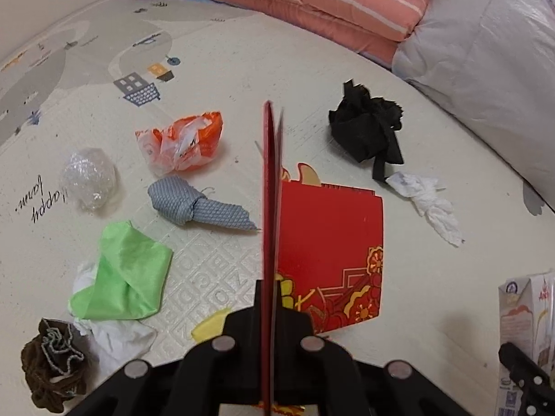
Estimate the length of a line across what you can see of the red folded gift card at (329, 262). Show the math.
Physical size ≈ 8.5 cm
Opposite edges: (325, 331), (335, 185)
Apparent size = √((335 − 325)² + (331 − 185)²) = 146 px
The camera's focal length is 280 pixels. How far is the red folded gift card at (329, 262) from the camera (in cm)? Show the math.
Depth = focal length × physical size ÷ apparent size = 280 × 8.5 ÷ 146 = 16.3 cm
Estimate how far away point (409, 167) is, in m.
0.35
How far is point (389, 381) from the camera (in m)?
0.06
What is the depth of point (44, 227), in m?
0.28
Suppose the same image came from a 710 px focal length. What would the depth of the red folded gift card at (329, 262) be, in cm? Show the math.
Depth = focal length × physical size ÷ apparent size = 710 × 8.5 ÷ 146 = 41.3 cm
